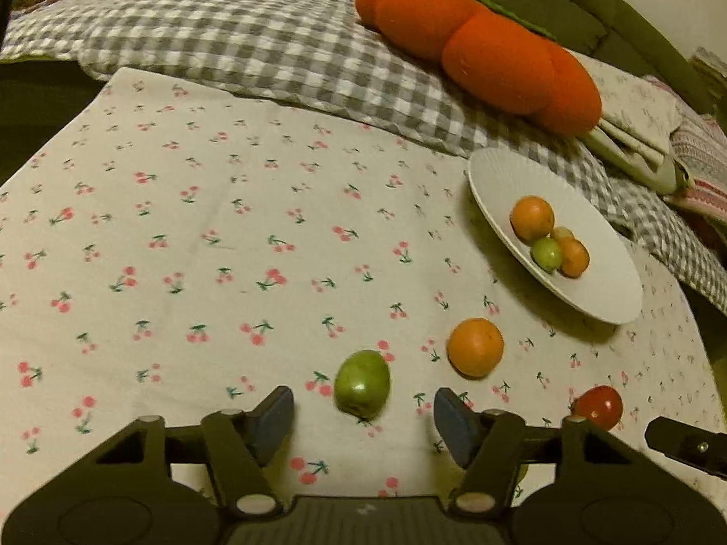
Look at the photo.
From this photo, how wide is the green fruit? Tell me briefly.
Something like 0.026 m.

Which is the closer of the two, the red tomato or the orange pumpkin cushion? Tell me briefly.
That's the red tomato.

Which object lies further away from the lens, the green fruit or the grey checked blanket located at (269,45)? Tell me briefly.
The more distant is the grey checked blanket.

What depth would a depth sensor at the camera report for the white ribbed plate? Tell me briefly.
Somewhere near 0.303 m.

